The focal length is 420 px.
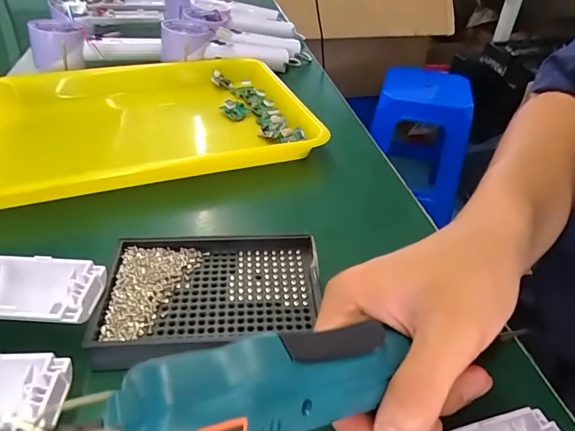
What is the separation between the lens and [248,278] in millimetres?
286

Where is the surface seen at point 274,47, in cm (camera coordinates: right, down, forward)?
(-2.0, -25.1, 62.8)

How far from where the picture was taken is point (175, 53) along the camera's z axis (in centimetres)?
59.8

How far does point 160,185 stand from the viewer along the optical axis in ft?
1.279

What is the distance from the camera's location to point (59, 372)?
0.675ft

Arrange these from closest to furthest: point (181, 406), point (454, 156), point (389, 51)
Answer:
point (181, 406) < point (454, 156) < point (389, 51)

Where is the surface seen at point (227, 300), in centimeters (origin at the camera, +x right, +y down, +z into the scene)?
(-3.9, 5.5, 27.0)

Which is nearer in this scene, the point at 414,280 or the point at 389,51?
the point at 414,280

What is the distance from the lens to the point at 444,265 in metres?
0.198

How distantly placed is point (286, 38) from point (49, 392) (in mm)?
597

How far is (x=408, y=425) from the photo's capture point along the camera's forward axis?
6.54 inches

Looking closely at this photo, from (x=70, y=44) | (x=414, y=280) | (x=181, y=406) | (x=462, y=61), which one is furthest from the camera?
(x=462, y=61)

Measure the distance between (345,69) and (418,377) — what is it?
4.777 ft

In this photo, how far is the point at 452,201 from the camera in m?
1.322

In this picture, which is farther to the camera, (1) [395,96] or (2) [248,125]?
(1) [395,96]

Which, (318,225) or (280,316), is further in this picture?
(318,225)

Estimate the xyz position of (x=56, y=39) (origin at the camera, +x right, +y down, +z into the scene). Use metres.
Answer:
(-0.278, -0.212, 0.507)

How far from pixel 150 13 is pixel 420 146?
4.358ft

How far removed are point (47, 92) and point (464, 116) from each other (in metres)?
1.093

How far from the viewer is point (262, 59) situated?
0.598m

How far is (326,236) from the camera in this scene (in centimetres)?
47.4

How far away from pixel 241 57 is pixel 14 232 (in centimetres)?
36.4

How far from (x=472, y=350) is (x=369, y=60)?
5.028ft
